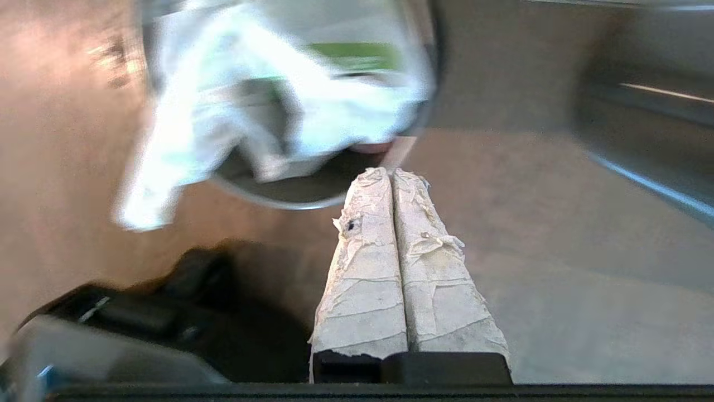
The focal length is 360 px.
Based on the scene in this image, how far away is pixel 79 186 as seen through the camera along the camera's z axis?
68.6 centimetres

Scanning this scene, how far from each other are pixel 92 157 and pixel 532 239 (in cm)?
78.4

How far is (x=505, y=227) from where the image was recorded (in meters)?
0.567

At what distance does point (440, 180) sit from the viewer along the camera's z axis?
0.558 m

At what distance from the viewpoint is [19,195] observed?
2.372 ft

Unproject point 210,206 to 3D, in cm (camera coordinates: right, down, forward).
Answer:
(-26.7, 0.5, 65.0)

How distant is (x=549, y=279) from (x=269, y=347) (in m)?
0.458

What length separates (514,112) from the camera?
504 millimetres

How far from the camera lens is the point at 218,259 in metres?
0.651

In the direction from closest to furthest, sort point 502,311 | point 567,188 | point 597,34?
point 597,34
point 567,188
point 502,311

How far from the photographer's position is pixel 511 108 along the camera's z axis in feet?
1.649

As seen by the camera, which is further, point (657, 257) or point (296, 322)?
point (296, 322)

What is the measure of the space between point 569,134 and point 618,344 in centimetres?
39.0

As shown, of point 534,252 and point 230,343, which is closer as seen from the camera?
point 230,343

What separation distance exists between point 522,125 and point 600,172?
133mm

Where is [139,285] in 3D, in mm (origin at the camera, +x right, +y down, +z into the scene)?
(-362, 135, 594)

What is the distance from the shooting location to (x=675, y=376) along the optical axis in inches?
24.36
